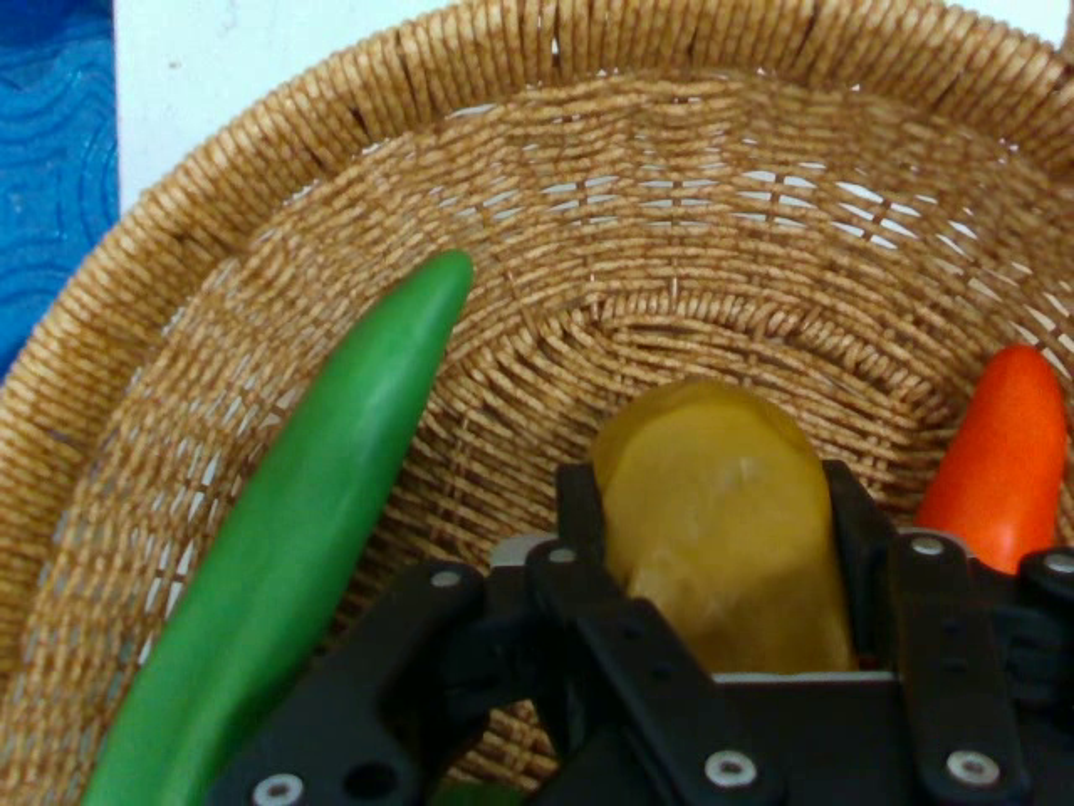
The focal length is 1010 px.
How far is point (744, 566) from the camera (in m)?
0.163
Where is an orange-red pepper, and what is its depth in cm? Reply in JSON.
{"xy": [999, 455], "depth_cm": 20.4}
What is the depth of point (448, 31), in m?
0.186
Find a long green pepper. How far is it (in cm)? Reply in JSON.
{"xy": [321, 523], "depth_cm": 21.9}
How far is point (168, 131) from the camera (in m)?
0.299
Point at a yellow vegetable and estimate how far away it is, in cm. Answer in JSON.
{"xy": [724, 523], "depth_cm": 16.7}
